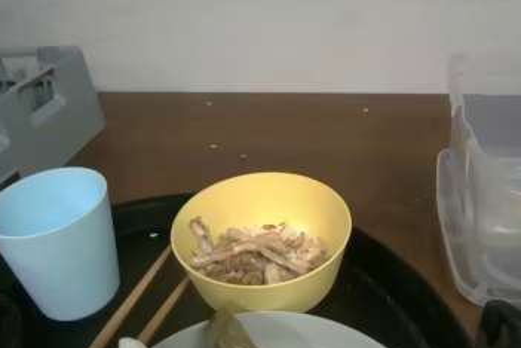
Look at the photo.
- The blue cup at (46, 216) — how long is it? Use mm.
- Probably 100 mm.
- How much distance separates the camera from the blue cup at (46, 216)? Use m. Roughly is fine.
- Somewhere near 0.34 m.
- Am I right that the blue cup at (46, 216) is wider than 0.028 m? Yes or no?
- yes
